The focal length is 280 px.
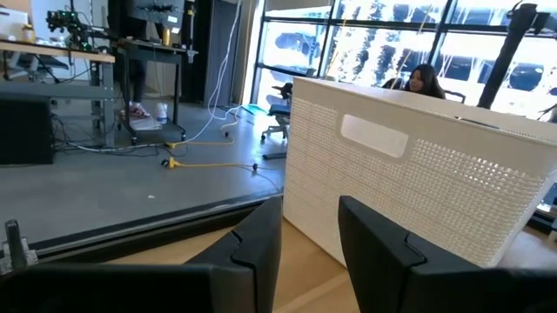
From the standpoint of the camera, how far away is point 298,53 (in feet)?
14.16

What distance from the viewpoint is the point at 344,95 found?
1.032 feet

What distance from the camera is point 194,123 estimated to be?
382.8cm

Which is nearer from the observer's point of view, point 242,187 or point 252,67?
point 242,187

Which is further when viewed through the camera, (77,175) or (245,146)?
(245,146)

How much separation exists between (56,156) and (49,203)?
2.619ft

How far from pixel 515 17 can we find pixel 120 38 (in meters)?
2.93

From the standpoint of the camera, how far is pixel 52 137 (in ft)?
7.17

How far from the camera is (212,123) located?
4.03 meters

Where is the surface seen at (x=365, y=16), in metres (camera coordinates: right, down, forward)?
(1.040, -1.772, 3.458)

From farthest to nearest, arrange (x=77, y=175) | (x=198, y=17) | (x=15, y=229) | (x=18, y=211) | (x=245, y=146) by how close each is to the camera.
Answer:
1. (x=198, y=17)
2. (x=245, y=146)
3. (x=77, y=175)
4. (x=18, y=211)
5. (x=15, y=229)

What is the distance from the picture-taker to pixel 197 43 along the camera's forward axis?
4396 mm

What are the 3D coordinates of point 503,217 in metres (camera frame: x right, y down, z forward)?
(0.173, 0.046, 0.217)

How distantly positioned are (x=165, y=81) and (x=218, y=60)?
3.425 feet

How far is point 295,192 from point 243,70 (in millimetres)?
4712

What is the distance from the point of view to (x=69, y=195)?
6.021 feet

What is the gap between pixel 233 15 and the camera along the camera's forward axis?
171.43 inches
